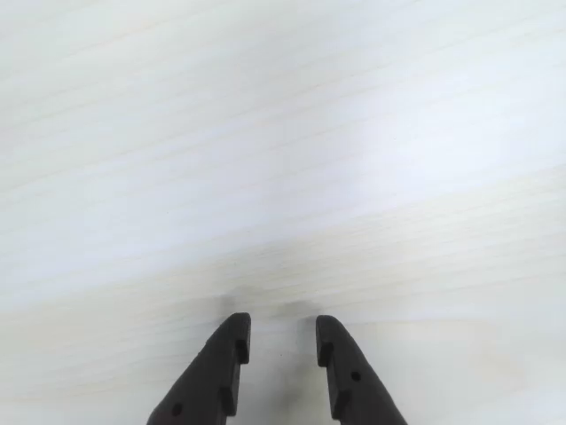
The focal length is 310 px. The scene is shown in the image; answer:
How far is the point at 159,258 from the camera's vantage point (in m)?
0.135

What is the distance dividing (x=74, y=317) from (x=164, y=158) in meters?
0.086

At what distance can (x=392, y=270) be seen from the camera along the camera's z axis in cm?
12.9

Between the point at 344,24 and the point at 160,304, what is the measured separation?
144mm

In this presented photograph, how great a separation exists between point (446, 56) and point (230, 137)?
3.65 inches

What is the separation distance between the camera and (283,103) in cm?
13.5

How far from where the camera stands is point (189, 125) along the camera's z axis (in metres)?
0.136

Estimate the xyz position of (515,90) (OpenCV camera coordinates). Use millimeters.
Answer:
(91, -48, 131)

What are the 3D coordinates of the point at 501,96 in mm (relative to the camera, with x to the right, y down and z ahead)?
(85, -45, 131)

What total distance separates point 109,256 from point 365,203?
0.383 ft

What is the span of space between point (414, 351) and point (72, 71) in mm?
196

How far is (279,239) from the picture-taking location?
0.132 meters

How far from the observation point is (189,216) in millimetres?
134

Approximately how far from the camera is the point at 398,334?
12.8cm

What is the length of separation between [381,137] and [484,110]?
40mm

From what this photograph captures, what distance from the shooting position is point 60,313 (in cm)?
13.6

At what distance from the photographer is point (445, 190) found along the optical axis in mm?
130

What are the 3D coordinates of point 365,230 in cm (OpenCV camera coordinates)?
(3.4, 0.8, 13.1)
